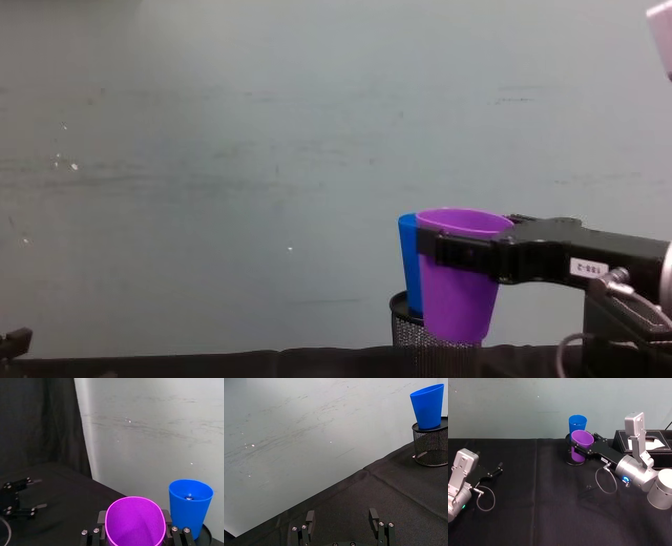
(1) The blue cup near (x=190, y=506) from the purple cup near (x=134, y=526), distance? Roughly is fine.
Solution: 10 centimeters.
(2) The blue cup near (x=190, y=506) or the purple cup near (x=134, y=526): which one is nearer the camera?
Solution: The purple cup.
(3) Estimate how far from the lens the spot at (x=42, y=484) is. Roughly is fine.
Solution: 67 centimeters.
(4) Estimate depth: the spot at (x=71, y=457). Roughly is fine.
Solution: 104 centimeters.
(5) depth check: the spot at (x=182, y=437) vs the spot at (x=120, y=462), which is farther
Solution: The spot at (x=120, y=462).
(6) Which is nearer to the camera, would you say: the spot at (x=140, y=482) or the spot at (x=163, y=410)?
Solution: The spot at (x=163, y=410).
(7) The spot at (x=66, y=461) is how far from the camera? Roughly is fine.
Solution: 103 centimeters.
